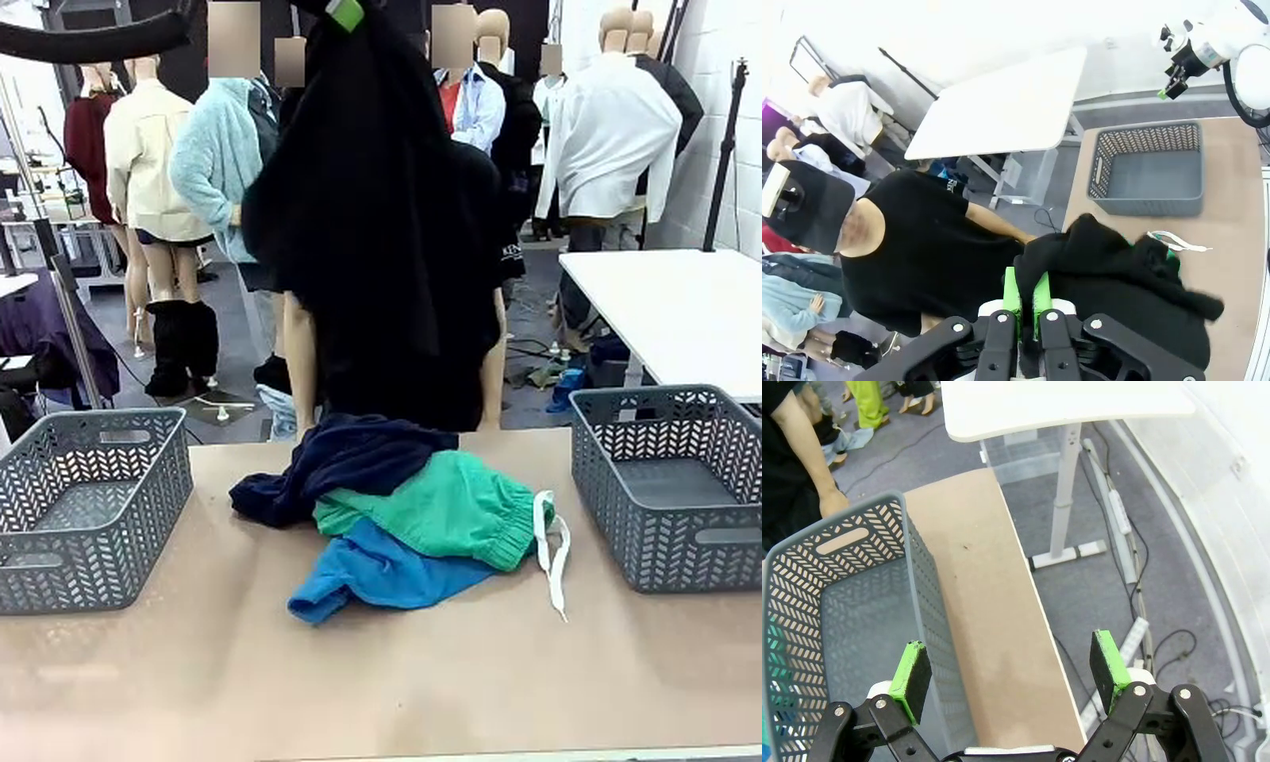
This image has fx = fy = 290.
Query: How far back from the lens is the surface at (1022, 87)?
Result: 1.37m.
Query: How far back from the lens is the surface at (862, 276)?
Result: 0.63m.
Query: How far back from the lens is the surface at (826, 12)?
Result: 1.88m.
Query: How far back from the lens is the surface at (1090, 112)?
Result: 2.25m.
Query: How far back from the lens is the surface at (777, 114)?
Result: 3.23m.
